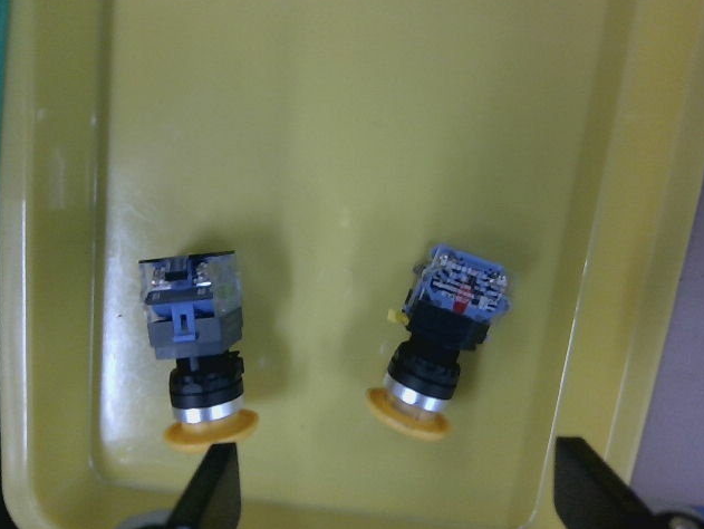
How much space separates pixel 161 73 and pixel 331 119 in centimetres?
7.3

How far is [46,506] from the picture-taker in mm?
227

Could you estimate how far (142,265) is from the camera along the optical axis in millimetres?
203

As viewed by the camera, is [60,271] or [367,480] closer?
[60,271]

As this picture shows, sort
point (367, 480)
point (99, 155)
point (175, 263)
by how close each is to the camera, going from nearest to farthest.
point (175, 263), point (99, 155), point (367, 480)

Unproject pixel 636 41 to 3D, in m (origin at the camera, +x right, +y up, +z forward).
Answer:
(0.115, 0.090, 0.208)

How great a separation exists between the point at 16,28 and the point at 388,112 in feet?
0.465

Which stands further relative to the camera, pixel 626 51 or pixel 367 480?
pixel 367 480

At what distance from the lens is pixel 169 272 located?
197 mm

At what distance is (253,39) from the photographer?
0.701 ft

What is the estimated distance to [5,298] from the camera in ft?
0.674

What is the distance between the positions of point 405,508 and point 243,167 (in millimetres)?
177

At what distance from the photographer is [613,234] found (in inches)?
8.55

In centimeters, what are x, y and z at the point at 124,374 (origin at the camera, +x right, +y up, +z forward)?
(-10.6, -5.1, 24.2)

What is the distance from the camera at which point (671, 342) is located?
0.770 feet

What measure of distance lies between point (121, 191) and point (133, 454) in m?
0.125

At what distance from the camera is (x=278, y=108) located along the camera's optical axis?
0.218 m

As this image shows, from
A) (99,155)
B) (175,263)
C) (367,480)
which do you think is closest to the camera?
(175,263)

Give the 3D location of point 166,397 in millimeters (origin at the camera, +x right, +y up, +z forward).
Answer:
(-87, -62, 243)

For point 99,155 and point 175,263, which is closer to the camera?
point 175,263

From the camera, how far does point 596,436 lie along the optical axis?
21.7 centimetres

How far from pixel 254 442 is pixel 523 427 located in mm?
127

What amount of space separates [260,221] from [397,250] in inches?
2.42
